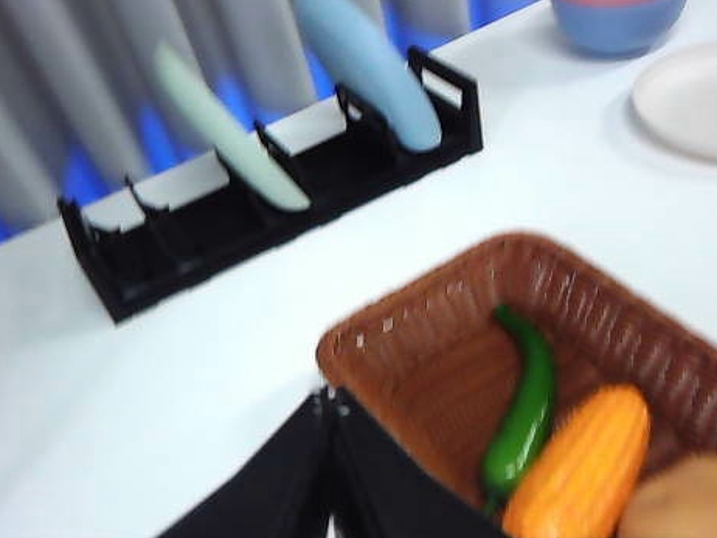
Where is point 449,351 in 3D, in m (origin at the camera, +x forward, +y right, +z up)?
(0.522, 0.067, -0.061)

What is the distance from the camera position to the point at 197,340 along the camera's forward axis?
0.59 meters

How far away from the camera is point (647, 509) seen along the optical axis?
1.153ft

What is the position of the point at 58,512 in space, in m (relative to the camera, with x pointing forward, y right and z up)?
(0.487, -0.210, -0.171)

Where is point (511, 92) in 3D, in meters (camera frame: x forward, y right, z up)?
(0.811, 0.174, 0.202)

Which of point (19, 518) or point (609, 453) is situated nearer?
point (609, 453)

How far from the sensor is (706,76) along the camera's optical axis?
750 mm

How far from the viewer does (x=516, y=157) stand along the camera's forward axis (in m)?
0.71

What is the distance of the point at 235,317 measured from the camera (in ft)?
1.99

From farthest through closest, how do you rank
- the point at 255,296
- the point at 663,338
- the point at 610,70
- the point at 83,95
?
1. the point at 610,70
2. the point at 83,95
3. the point at 255,296
4. the point at 663,338

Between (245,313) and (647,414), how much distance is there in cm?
32.8

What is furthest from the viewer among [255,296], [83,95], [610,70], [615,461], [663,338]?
[610,70]

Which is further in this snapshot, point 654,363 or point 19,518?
point 19,518

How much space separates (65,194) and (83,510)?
0.42 meters

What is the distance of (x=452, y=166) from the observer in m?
0.72

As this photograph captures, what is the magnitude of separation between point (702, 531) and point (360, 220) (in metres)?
0.41

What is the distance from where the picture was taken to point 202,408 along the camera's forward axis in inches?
21.09

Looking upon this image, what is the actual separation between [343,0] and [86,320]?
0.36 m

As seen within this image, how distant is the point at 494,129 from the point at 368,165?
0.15 meters

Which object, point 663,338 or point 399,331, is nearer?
point 663,338

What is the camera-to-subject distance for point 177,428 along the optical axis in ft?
1.72

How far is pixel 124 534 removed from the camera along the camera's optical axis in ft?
1.53

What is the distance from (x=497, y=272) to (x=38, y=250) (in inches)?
19.46
